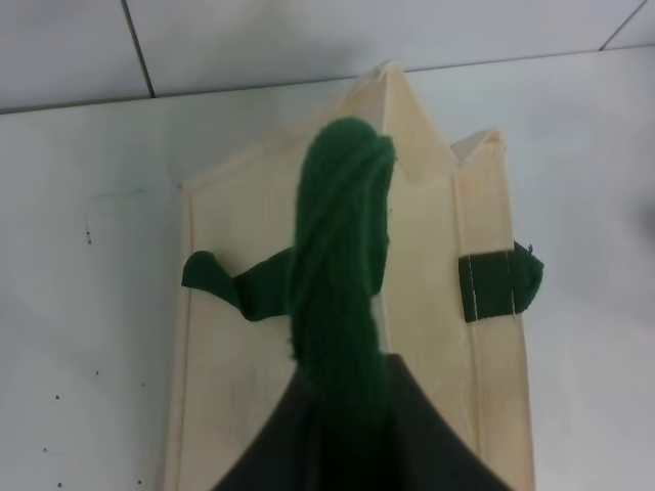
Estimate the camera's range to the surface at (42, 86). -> roughly 0.481 metres
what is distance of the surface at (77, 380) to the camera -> roughly 0.461 metres
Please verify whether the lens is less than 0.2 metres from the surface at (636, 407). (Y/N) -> N
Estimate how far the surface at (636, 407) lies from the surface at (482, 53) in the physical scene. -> roughly 0.316 metres
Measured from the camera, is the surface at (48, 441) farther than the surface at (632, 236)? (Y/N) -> N
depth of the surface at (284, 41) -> roughly 0.474 metres
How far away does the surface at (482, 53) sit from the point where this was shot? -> roughly 0.542 metres
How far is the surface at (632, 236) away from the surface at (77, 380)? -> roughly 0.457 metres
